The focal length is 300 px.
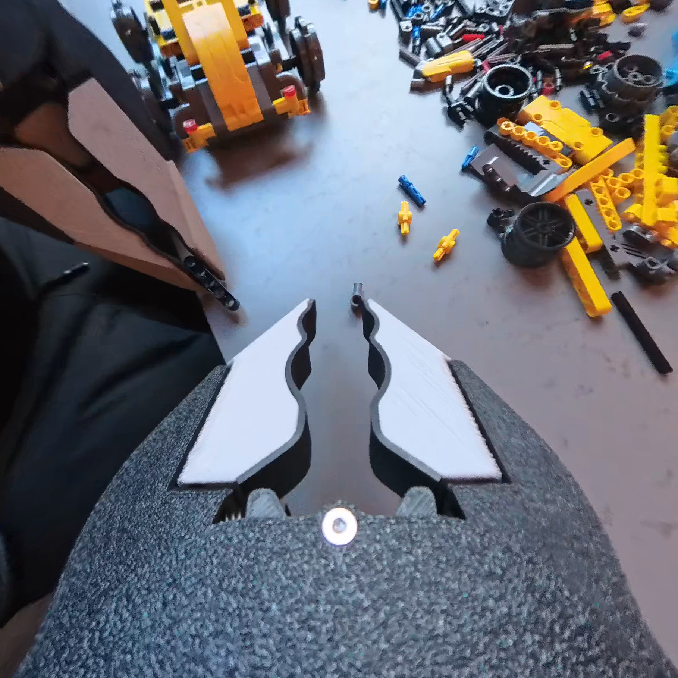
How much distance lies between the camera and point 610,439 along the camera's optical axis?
0.484ft

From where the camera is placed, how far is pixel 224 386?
8.7 centimetres

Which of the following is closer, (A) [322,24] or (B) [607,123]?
(B) [607,123]

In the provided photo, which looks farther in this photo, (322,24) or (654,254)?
(322,24)

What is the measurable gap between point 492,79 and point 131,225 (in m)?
0.243

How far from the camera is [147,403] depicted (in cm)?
25.1

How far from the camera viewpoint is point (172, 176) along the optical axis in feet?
0.506

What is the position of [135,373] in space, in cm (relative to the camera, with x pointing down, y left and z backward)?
(2.8, 16.9, -25.2)

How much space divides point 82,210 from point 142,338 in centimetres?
13.6

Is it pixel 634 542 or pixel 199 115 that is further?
pixel 199 115

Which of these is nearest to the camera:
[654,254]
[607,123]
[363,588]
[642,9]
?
[363,588]

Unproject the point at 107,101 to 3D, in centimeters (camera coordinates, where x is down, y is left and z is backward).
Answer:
(-11.0, 10.7, -13.8)

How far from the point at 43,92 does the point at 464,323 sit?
0.230 m

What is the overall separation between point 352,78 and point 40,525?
376mm

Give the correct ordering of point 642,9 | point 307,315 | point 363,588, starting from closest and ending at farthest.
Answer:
point 363,588 < point 307,315 < point 642,9

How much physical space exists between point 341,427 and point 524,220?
151mm

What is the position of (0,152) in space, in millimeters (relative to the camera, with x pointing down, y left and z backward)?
(-81, 146, -131)

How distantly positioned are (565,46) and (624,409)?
0.250 m

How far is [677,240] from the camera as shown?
0.165 m

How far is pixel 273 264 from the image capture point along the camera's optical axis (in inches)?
7.41

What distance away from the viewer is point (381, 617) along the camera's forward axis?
0.042m

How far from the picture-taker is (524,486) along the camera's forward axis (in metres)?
0.062

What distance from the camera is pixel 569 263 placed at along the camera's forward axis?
16.9 cm
